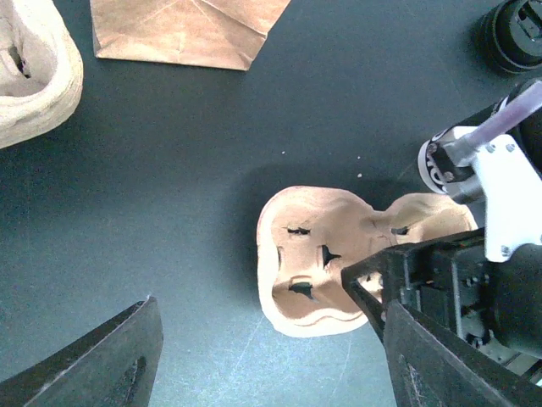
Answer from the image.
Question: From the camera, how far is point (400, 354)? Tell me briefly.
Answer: Around 84 millimetres.

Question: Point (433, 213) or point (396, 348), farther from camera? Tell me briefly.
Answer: It would be point (433, 213).

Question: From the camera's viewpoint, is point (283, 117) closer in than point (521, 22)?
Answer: Yes.

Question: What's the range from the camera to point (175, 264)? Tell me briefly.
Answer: That's 246 millimetres.

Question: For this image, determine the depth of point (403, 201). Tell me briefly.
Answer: Approximately 277 millimetres.

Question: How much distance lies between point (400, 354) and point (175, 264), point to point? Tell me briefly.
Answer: Just about 192 millimetres.

